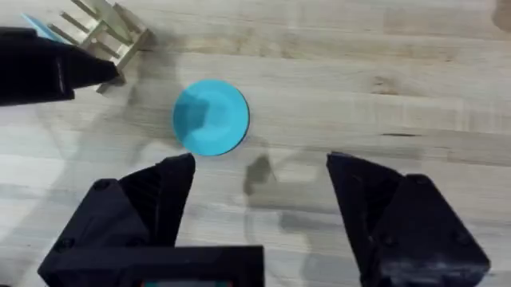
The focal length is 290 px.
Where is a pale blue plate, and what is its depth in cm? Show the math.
Pixel: (210, 116)
Endpoints: (172, 117), (248, 117)
Size in the image = 248 − 172 = 76 px
True size ≈ 11.4 cm
Distance = focal length × true size / size in the image = 290 × 11.4 / 76 = 43.5 cm
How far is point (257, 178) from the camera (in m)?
0.43
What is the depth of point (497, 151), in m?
0.41
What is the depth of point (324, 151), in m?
0.42
